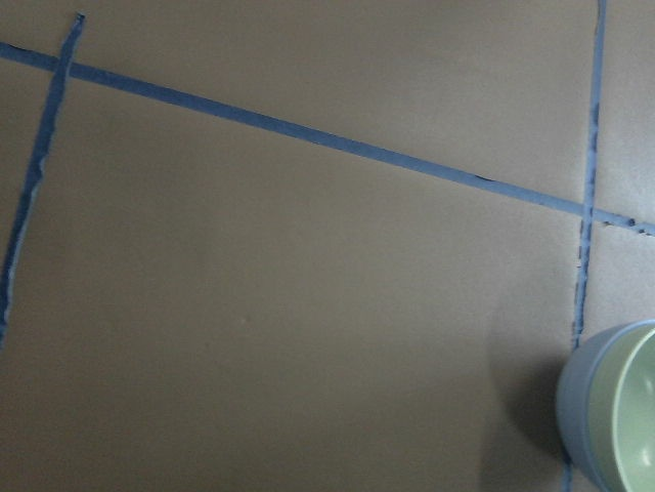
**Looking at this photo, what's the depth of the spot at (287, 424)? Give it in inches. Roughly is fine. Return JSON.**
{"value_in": 12}

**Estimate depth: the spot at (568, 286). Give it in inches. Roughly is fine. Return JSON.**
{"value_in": 15}

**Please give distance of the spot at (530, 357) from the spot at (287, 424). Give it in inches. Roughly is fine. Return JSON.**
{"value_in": 7}

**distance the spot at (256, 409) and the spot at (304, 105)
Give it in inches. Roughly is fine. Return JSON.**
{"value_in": 8}

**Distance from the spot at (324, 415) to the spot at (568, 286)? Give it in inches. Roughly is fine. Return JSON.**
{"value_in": 8}

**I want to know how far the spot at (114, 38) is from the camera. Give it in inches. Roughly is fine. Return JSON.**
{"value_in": 12}

